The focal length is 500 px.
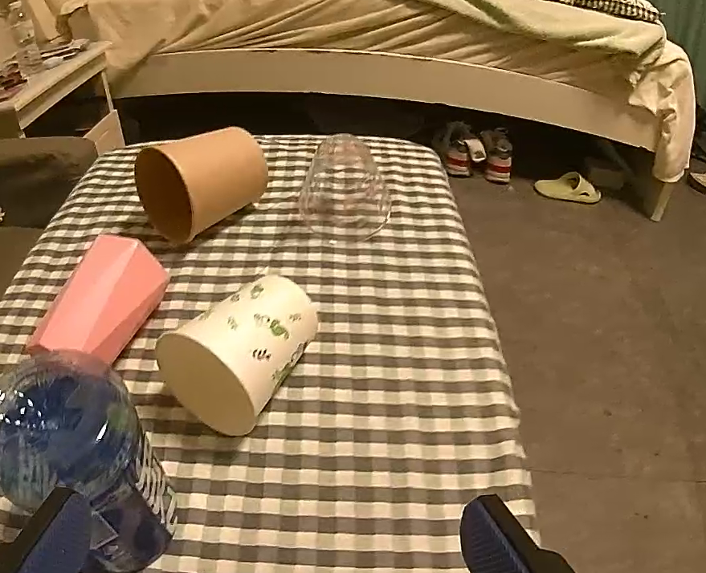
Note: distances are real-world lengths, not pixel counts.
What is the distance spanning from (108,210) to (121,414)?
32.4 cm

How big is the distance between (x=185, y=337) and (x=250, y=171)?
0.663 ft

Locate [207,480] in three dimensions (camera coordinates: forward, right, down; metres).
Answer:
(0.250, -0.079, 0.107)

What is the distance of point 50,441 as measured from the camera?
154 millimetres

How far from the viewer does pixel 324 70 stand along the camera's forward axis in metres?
1.324

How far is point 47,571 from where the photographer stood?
0.229 ft

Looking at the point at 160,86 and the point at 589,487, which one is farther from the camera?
the point at 160,86

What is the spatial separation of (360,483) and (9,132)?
1.094 m

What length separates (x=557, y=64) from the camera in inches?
49.03

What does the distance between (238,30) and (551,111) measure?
0.922m

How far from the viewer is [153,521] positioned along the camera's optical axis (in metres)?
0.194

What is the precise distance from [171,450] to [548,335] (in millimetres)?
986

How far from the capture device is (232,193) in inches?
15.38

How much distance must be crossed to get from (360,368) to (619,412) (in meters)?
0.862

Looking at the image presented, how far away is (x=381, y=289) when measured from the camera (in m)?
0.373

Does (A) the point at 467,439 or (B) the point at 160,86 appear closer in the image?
(A) the point at 467,439

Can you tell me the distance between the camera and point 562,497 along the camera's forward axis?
785mm

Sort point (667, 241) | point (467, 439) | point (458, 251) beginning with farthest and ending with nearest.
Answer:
1. point (667, 241)
2. point (458, 251)
3. point (467, 439)

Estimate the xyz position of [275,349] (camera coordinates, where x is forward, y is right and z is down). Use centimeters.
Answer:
(26.4, -4.1, 3.4)

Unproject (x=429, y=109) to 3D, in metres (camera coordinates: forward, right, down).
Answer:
(1.666, 0.281, -0.627)

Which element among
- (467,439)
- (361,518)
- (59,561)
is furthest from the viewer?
(467,439)

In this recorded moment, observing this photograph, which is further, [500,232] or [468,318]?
[500,232]

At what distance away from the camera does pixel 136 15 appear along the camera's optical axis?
123.3 centimetres
